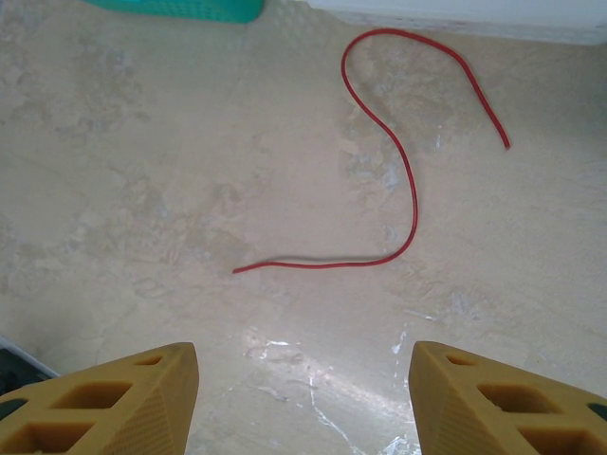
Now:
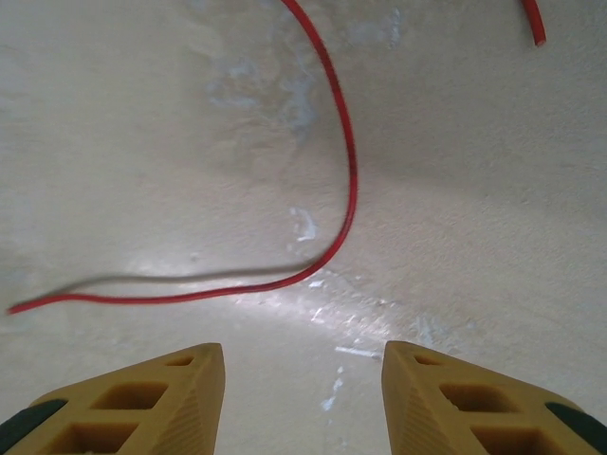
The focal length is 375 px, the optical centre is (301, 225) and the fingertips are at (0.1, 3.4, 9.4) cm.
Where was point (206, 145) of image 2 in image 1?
[344, 192]
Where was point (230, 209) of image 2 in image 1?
[352, 224]
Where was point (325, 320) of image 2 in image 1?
[398, 290]
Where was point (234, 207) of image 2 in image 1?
[355, 223]
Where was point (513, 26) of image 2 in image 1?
[496, 141]
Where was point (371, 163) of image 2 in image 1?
[425, 204]
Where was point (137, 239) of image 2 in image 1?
[304, 236]
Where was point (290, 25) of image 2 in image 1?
[389, 141]
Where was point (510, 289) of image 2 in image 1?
[509, 279]
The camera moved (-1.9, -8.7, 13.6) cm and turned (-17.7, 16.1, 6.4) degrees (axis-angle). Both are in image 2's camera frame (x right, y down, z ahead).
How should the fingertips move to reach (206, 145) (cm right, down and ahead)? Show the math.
Match in image 1: (344, 192)
Lens distortion: small
With the camera's turn undone = (344, 192) rotated by (17.7, -16.1, -6.4) degrees = (225, 68)
Disparity in y = 68 - 145 = -77 px
Pixels from centre = 68 - 225 = -157 px
Depth = (focal length · move down - pixels from centre · move ahead) / disparity = (375 · (-8.7) - (-157) · 13.6) / (-77) = (-3262.5 - (-2135.2)) / (-77) = -1127.3 / (-77) = 14.6 cm
Right of the camera = (x - centre x) · depth / focal length = (206 - 301) · 14.6 / 375 = -3.7 cm
Down from the camera = (y - centre y) · depth / focal length = (145 - 225) · 14.6 / 375 = -3.1 cm
From the fingertips = (right, down, depth) - fingertips = (-3.7, -3.1, 14.6) - (0.1, 3.4, 9.4) = (-3.8, -6.5, 5.2) cm
Between the fingers? no
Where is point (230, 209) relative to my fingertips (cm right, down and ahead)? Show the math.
Match in image 1: (352, 224)
Lens distortion: small
With the camera's turn undone = (352, 224) rotated by (17.7, -16.1, -6.4) degrees = (238, 104)
Disparity in y = 104 - 209 = -105 px
Pixels from centre = 104 - 225 = -121 px
Depth = (focal length · move down - pixels from centre · move ahead) / disparity = (375 · (-8.7) - (-121) · 13.6) / (-105) = (-3262.5 - (-1645.6)) / (-105) = -1616.9 / (-105) = 15.4 cm
Right of the camera = (x - centre x) · depth / focal length = (230 - 301) · 15.4 / 375 = -2.9 cm
Down from the camera = (y - centre y) · depth / focal length = (209 - 225) · 15.4 / 375 = -0.7 cm
From the fingertips = (right, down, depth) - fingertips = (-2.9, -0.7, 15.4) - (0.1, 3.4, 9.4) = (-3.0, -4.1, 6.0) cm
Between the fingers? no
